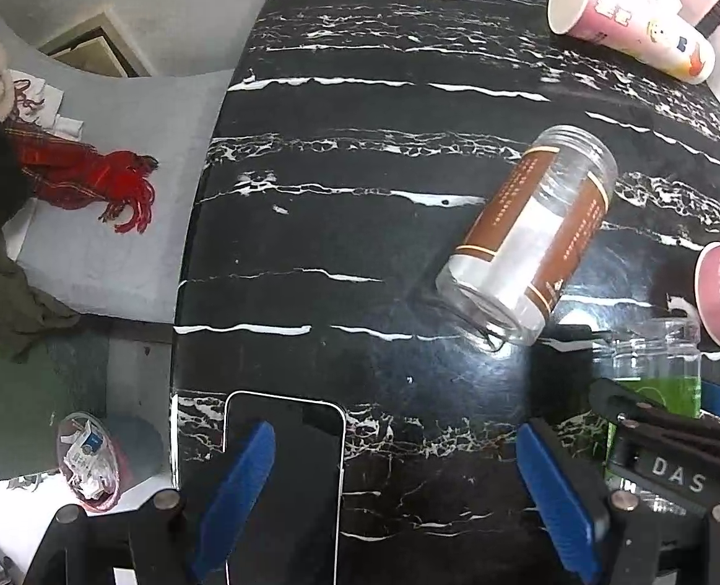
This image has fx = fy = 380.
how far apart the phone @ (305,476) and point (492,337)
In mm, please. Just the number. 135
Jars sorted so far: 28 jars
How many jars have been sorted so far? 28 jars
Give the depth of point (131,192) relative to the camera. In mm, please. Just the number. 566
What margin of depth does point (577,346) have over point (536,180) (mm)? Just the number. 36
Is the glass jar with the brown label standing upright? No, it's lying on its side.
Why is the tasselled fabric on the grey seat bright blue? It's red, not blue.
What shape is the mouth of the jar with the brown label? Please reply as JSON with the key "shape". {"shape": "round"}
